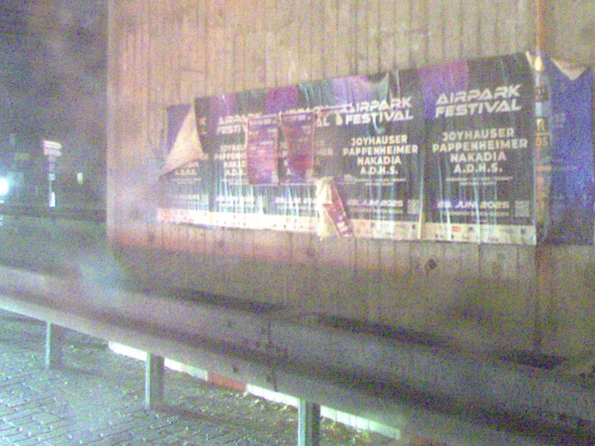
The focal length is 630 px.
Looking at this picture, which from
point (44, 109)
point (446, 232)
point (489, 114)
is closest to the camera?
point (489, 114)

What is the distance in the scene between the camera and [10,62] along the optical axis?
19347 millimetres

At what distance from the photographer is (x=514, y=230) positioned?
2710 millimetres

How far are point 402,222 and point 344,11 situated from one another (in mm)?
1181

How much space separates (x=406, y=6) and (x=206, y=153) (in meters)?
1.80

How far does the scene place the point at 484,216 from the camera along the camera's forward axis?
2.85 m

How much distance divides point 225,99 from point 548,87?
217 cm

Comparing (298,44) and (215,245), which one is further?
(215,245)

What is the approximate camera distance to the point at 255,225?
3.96 metres

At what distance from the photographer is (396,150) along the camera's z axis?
316 centimetres

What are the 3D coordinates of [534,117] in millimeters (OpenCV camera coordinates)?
(1031, -442, 2639)

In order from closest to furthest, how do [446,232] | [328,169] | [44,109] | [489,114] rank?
[489,114] → [446,232] → [328,169] → [44,109]

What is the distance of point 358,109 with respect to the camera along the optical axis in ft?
10.9

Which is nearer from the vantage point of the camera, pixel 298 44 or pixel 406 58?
pixel 406 58

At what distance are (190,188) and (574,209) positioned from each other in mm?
2659

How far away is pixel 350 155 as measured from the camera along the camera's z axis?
11.2 feet

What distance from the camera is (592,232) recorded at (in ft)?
8.27

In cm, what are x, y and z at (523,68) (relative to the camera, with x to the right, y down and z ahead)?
(98, -65, 262)

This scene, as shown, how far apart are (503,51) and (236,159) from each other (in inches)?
74.8

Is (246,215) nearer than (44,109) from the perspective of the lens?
Yes

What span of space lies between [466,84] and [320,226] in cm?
113

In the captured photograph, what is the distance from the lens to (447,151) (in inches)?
116

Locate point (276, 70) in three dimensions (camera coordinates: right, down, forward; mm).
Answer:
(-119, -891, 3789)
